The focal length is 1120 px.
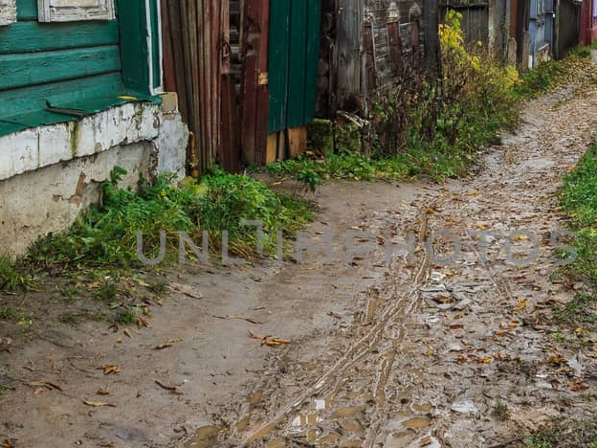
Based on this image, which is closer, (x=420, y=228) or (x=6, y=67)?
(x=6, y=67)

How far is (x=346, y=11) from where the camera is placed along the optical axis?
12209mm

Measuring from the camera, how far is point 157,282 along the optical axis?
704cm

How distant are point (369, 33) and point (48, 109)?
7.01 metres

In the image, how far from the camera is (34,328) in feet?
19.8

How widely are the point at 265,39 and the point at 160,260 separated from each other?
12.0 feet

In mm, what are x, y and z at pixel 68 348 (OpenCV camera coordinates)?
(-1198, 653, 5927)

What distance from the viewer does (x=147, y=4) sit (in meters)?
8.40

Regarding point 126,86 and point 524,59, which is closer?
point 126,86

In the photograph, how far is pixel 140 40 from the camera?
8.40 m

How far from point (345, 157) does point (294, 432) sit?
22.1 feet

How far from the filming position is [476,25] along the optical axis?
70.3 feet

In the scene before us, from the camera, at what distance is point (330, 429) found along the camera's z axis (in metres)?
5.30

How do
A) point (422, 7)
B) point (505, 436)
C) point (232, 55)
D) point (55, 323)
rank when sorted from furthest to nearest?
1. point (422, 7)
2. point (232, 55)
3. point (55, 323)
4. point (505, 436)

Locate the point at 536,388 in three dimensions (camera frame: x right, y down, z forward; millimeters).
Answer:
(1228, 847, 5738)

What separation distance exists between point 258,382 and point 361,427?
797 millimetres

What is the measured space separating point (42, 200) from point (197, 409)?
235cm

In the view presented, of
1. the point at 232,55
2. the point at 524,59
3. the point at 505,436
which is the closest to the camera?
the point at 505,436

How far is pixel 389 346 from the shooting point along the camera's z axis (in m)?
6.51

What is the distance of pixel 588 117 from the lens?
17.9 m

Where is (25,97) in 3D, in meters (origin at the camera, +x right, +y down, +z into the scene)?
(-1.71, -0.79, 7.17)

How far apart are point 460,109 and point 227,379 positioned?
870 cm

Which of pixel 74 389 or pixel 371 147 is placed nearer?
pixel 74 389
